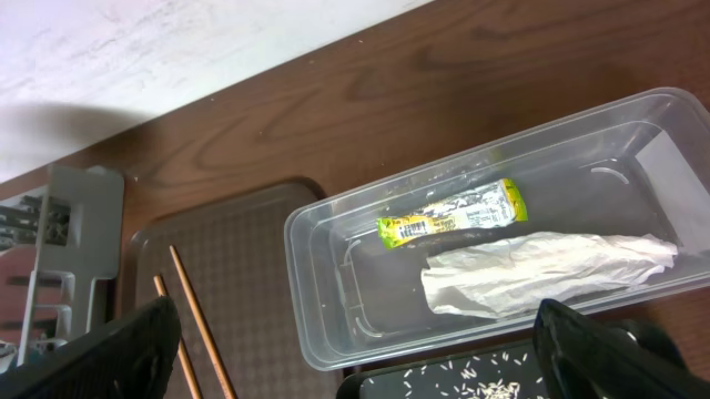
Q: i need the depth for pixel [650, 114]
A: 269mm
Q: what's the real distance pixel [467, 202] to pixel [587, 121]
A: 113mm
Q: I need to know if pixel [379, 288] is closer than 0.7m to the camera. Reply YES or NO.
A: YES
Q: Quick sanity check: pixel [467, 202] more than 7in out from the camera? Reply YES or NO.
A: YES
